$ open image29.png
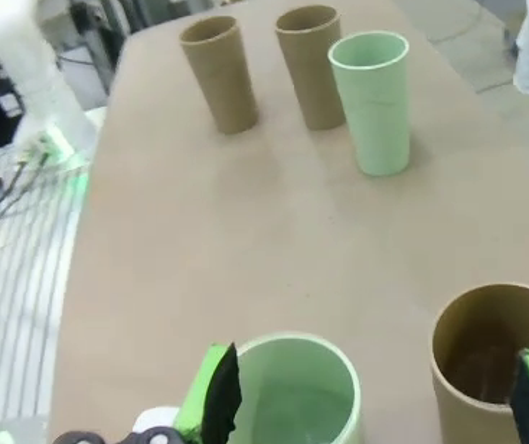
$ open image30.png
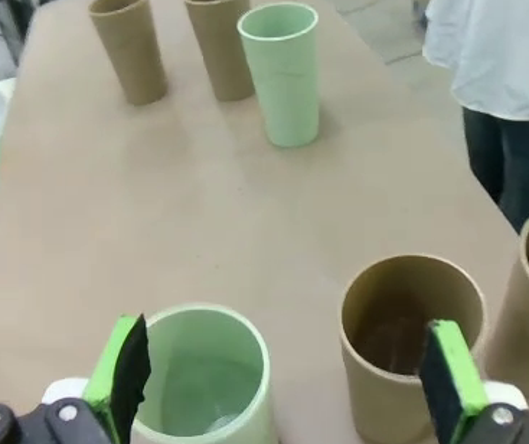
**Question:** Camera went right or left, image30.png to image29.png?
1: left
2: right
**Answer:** 1

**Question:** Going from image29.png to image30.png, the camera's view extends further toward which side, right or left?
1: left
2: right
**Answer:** 2

